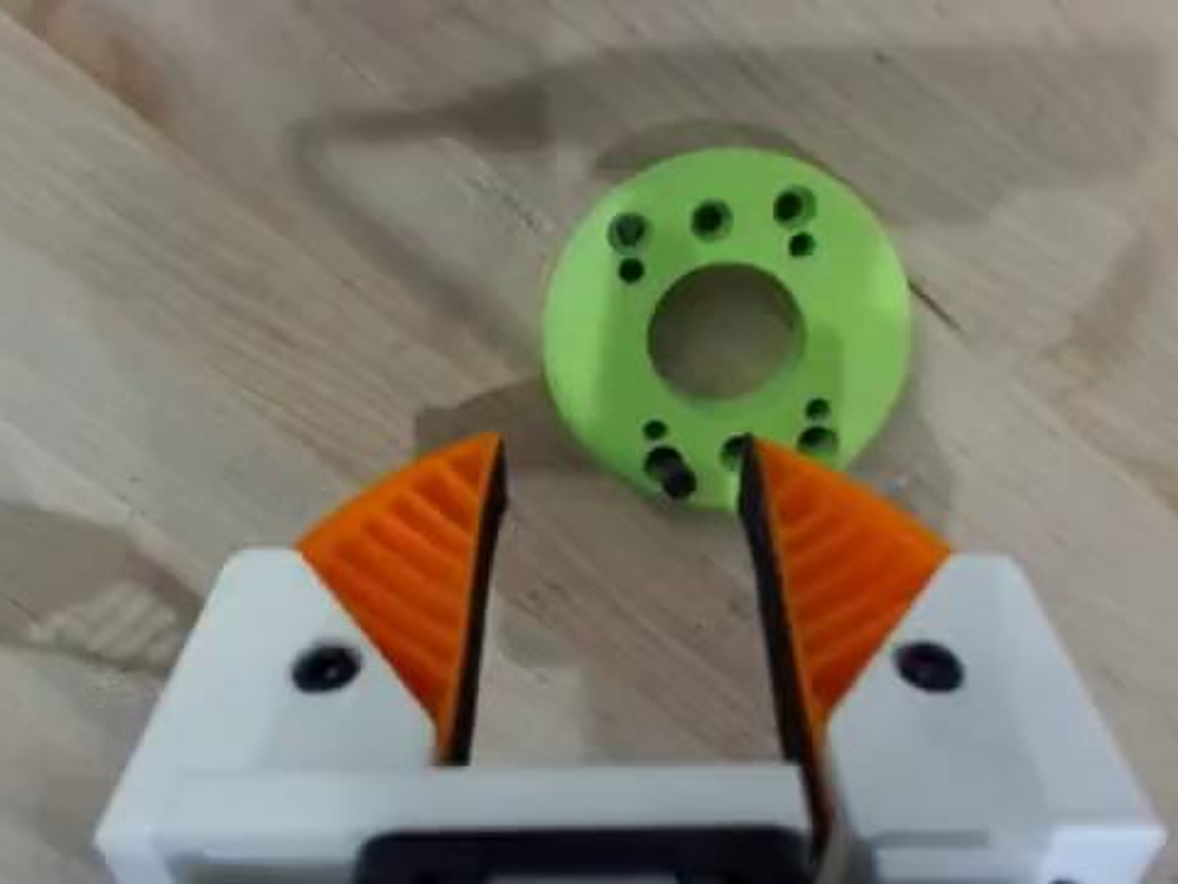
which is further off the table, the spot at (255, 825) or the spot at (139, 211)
the spot at (255, 825)
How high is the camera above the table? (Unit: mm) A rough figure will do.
233 millimeters
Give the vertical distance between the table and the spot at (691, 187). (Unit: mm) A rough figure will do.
19 millimeters
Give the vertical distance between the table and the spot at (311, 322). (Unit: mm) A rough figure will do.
0 millimeters
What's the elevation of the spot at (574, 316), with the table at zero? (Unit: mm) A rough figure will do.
18 millimeters
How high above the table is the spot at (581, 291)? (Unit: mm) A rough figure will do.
18 millimeters
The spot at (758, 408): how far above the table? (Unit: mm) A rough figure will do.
17 millimeters
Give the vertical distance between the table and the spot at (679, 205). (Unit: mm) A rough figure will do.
19 millimeters
